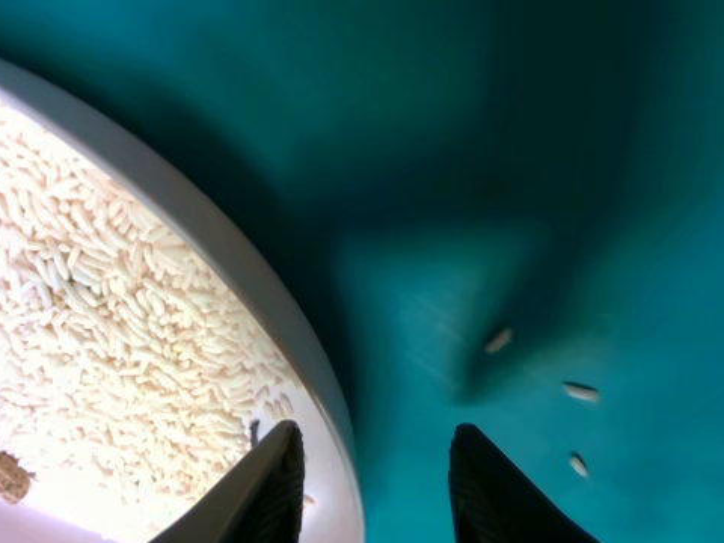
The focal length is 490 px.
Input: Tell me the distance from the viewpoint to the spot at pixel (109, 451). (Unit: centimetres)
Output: 13.1
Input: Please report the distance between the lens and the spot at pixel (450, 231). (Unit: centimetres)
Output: 8.8
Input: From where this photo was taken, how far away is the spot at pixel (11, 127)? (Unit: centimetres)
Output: 8.8
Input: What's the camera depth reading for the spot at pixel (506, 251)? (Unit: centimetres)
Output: 8.7
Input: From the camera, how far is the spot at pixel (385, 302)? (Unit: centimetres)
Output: 10.0
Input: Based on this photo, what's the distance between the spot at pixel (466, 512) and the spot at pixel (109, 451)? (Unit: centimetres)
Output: 9.9
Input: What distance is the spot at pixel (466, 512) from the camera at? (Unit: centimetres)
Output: 8.0
